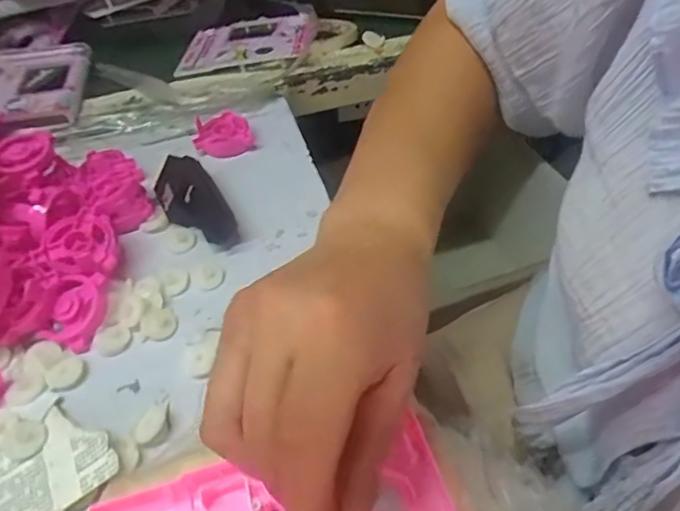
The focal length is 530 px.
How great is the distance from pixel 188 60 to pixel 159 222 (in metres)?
0.25

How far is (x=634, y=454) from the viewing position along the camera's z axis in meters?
0.23

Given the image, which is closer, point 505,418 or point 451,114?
point 451,114

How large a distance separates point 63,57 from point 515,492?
1.968 feet

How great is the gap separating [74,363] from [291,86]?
350mm

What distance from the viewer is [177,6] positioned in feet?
2.19

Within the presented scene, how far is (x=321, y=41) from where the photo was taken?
23.01 inches

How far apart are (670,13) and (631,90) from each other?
1.61 inches

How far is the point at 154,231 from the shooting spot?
0.43 metres

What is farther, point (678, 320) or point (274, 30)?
point (274, 30)

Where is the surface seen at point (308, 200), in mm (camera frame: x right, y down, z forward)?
(-26, -46, 440)

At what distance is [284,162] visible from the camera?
0.48 meters

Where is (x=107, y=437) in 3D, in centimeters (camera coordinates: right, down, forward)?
(-13.2, 10.3, 30.1)

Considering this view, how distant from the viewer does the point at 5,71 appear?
56.4 centimetres

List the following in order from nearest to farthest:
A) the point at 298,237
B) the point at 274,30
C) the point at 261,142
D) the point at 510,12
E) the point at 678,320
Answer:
the point at 678,320
the point at 510,12
the point at 298,237
the point at 261,142
the point at 274,30

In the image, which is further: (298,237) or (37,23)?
(37,23)

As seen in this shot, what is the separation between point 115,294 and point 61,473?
0.428 ft

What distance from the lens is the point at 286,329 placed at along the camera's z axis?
17.9 cm

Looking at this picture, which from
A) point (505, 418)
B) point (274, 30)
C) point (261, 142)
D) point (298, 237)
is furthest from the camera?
point (274, 30)

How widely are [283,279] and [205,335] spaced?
18.6 cm

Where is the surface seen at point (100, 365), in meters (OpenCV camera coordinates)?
(-0.159, 0.073, 0.352)

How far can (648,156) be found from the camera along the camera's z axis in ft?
0.72

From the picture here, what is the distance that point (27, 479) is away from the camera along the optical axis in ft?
0.98
